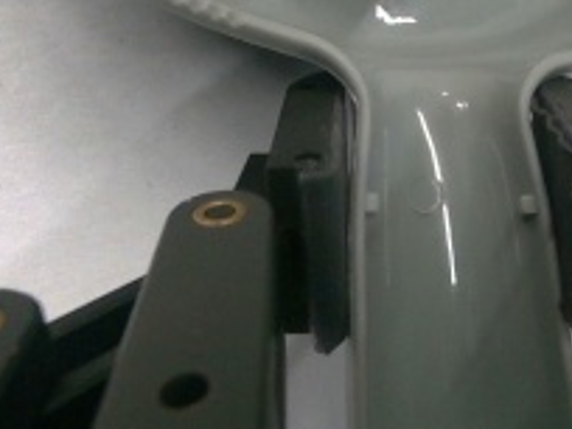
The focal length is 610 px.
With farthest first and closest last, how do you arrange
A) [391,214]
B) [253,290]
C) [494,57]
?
[494,57], [391,214], [253,290]

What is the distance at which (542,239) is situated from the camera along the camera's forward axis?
88mm

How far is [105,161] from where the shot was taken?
4.89 inches

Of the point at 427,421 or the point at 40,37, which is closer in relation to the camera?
the point at 427,421

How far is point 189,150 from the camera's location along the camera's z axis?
0.412ft

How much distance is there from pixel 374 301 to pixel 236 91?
61 millimetres

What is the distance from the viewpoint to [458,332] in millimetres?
85

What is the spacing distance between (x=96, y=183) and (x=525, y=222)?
80 millimetres

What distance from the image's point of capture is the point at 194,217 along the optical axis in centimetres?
8.0

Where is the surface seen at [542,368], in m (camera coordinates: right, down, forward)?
(0.035, 0.021, 0.080)

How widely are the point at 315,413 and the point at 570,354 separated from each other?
0.050 meters

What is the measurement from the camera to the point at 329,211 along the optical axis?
0.083 meters

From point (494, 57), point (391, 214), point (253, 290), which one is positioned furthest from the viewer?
point (494, 57)

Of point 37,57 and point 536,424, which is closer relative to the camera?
point 536,424

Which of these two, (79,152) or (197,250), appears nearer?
(197,250)

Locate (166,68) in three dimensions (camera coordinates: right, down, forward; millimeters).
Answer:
(-24, -30, 130)

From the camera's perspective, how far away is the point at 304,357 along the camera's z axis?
11.5cm

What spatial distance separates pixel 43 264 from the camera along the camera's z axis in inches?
4.68

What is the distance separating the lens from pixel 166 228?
7.9 cm

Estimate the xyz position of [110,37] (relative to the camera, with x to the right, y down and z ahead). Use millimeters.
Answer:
(-35, -36, 131)

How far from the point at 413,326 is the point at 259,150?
5.5 centimetres
